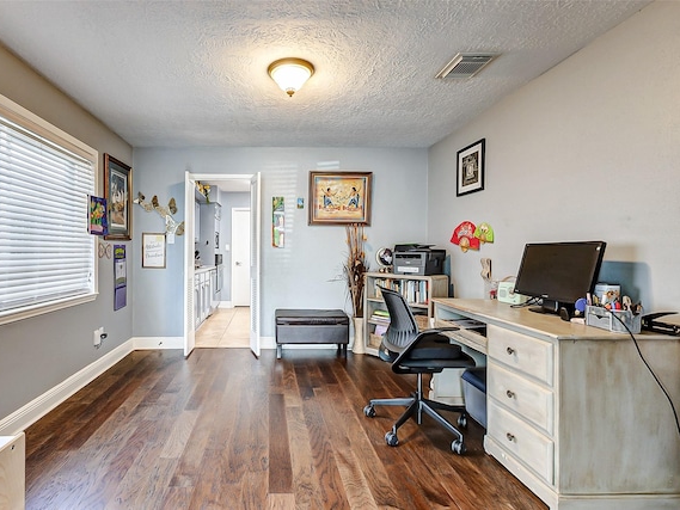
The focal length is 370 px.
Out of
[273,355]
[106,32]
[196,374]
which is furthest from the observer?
[273,355]

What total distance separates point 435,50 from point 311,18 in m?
0.79

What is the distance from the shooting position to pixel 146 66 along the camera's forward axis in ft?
7.67

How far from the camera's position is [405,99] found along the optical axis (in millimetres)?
2944

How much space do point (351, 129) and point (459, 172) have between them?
3.76 ft

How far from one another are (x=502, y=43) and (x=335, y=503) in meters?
2.57

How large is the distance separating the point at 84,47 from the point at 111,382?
8.49 ft

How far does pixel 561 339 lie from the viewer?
5.32 ft

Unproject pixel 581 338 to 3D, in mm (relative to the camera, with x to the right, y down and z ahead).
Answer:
(1036, 360, 1620)

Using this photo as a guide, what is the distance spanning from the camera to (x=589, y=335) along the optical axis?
163 cm

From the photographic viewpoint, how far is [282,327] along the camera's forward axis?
13.1 ft

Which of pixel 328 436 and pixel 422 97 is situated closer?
pixel 328 436

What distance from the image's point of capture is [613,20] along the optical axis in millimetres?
1928

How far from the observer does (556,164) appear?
2.40m

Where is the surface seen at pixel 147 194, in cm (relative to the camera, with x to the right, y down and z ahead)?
(-224, -71, 422)

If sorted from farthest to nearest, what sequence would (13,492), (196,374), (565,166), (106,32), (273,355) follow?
(273,355) > (196,374) > (565,166) > (106,32) > (13,492)

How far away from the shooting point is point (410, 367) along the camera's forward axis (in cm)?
226

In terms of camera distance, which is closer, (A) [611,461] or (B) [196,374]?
(A) [611,461]

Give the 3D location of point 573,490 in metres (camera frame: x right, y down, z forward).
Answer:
(1.01, 1.02, 1.64)

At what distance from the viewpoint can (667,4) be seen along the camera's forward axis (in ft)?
5.66

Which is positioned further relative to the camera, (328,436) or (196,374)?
(196,374)

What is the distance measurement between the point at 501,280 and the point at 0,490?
3036 mm

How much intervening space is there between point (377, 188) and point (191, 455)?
3.32m
